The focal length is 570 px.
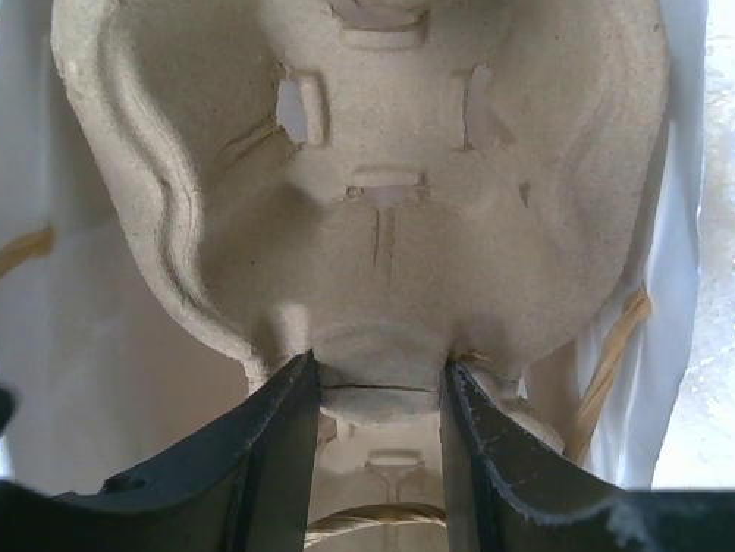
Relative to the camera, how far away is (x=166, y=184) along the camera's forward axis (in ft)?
0.388

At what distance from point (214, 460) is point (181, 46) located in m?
0.078

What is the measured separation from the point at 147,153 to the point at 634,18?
9.1cm

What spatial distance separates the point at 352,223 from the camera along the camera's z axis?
155 mm

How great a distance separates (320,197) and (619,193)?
80mm

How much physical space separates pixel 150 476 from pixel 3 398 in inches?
1.59

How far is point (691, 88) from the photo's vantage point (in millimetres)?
270

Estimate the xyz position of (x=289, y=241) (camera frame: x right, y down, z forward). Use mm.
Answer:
(-20, -9, 151)

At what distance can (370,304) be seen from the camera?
14.0 cm

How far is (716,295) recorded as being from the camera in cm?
29.2

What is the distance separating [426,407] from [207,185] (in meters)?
0.075

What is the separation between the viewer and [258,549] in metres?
0.086

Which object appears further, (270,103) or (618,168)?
(270,103)

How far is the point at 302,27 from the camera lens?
13.0cm

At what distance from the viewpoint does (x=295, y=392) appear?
114 mm

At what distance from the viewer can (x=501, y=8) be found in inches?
4.35

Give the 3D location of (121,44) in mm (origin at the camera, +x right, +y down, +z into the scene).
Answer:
(-43, -41, 103)

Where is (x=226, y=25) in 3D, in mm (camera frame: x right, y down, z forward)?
(-29, -51, 119)

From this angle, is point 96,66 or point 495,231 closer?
point 96,66

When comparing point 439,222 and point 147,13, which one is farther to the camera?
point 439,222

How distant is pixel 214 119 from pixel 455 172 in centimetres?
6.4

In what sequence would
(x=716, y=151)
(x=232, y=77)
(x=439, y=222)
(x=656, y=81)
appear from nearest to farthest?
(x=656, y=81) → (x=232, y=77) → (x=439, y=222) → (x=716, y=151)

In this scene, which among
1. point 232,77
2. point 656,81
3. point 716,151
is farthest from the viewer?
point 716,151
